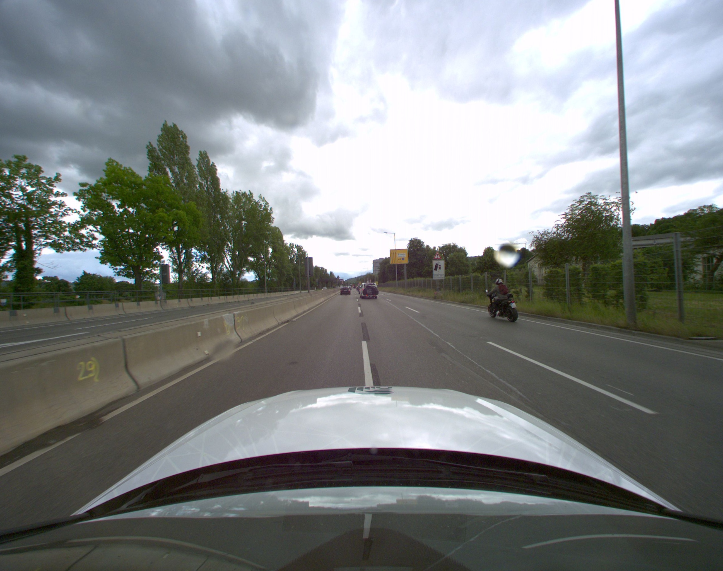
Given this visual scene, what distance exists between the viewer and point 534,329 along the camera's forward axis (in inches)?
340

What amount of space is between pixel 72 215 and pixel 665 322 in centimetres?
3185

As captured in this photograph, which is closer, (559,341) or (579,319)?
(559,341)

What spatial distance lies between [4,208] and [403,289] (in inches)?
1723

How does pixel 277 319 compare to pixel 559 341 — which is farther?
pixel 277 319

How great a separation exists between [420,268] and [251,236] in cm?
4448

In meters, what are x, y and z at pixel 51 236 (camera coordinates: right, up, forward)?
(-21.34, 3.19, 18.32)

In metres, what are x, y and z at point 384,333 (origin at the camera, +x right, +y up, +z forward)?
(0.56, -1.55, 8.52)

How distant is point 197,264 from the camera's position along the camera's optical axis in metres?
45.6

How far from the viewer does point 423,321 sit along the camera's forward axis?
11.3 m

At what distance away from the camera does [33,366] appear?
2.96m

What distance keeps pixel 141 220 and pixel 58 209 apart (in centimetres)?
482

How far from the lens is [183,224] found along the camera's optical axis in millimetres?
24944

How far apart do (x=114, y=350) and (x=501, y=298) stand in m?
11.5

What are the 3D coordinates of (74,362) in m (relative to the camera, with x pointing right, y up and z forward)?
(-3.63, -0.96, 3.36)

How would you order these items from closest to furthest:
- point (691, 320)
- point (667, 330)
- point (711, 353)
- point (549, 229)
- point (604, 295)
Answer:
1. point (711, 353)
2. point (667, 330)
3. point (691, 320)
4. point (604, 295)
5. point (549, 229)

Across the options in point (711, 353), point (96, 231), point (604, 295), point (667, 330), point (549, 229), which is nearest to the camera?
point (711, 353)

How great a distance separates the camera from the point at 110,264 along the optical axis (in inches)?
1066

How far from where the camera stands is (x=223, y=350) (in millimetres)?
6461

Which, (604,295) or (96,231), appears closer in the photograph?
(604,295)

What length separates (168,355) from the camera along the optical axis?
496 centimetres

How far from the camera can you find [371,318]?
12.6 meters

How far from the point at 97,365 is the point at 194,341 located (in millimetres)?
2089
